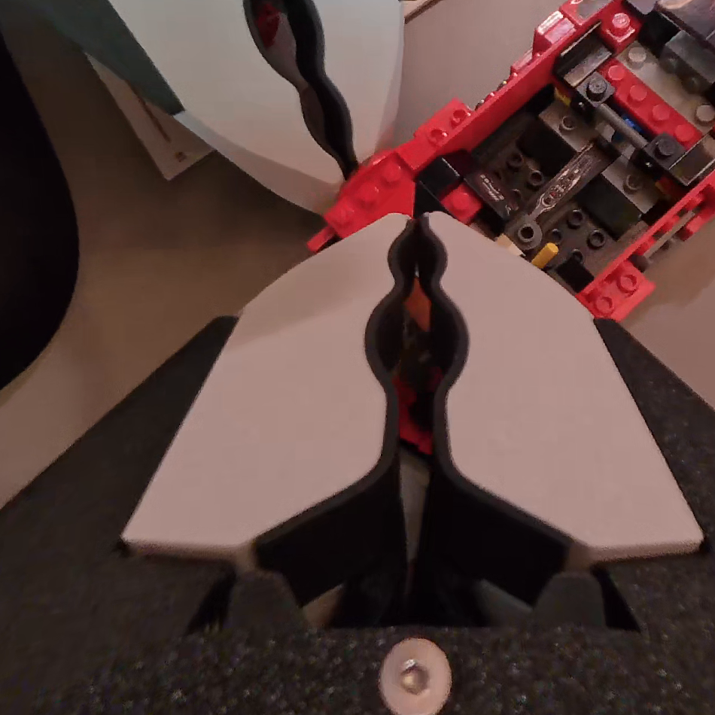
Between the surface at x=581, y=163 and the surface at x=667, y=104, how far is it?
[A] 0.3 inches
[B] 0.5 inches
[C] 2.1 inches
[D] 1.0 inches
[D]
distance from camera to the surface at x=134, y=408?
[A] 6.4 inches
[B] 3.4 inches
[B]
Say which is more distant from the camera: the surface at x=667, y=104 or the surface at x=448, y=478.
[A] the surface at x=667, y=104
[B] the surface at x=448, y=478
[A]
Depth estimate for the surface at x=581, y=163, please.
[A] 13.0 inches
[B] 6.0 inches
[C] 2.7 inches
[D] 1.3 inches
[B]
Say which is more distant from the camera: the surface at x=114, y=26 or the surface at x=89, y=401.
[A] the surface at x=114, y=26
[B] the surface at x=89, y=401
[B]
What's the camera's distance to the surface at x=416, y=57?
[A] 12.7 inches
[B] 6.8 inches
[B]
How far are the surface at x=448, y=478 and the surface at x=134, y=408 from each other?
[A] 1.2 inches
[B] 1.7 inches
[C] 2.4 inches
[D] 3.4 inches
[B]
